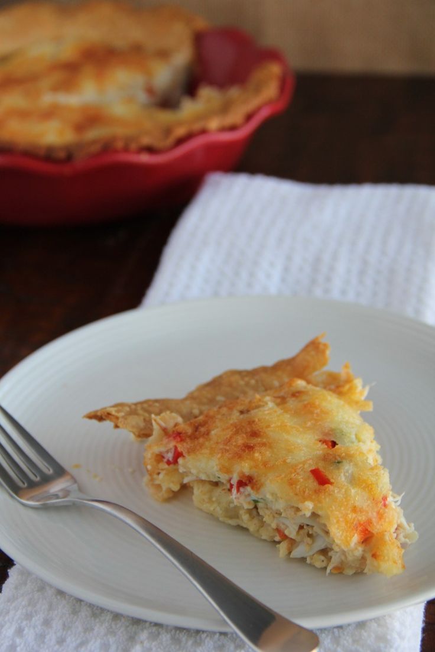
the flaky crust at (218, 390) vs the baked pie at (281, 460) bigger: The baked pie
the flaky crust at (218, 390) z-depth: 0.551 metres
